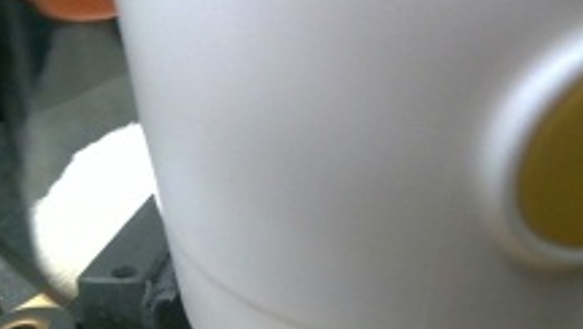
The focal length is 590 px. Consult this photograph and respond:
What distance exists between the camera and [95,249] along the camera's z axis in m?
0.16

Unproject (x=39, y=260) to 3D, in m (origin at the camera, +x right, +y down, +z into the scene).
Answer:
(-0.074, 0.028, 0.181)

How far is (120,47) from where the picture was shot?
13.7cm

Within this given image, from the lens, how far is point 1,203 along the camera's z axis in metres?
0.22

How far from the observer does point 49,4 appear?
126mm

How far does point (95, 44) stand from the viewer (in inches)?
5.28

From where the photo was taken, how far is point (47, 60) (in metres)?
0.14

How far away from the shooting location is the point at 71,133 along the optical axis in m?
0.15

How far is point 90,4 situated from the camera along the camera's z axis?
127 millimetres

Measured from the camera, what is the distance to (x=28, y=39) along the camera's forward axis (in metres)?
0.13
